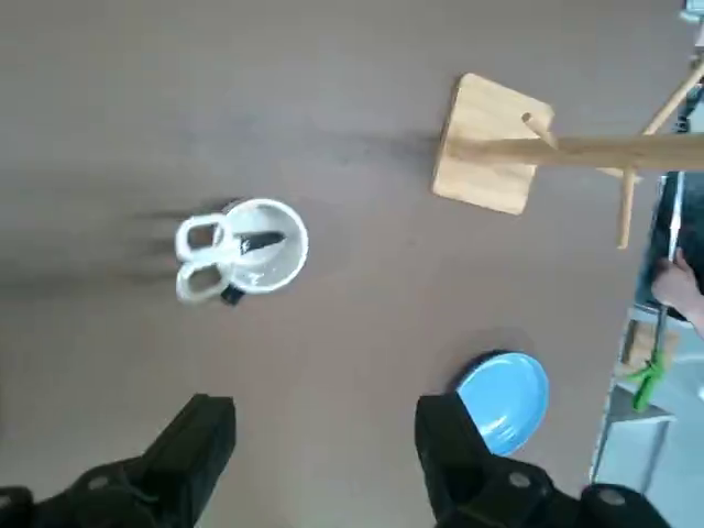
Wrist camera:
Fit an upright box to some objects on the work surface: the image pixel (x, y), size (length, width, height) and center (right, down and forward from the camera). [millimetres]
- white mug: [266, 270]; [126, 96, 132]; [-112, -21, 447] mm

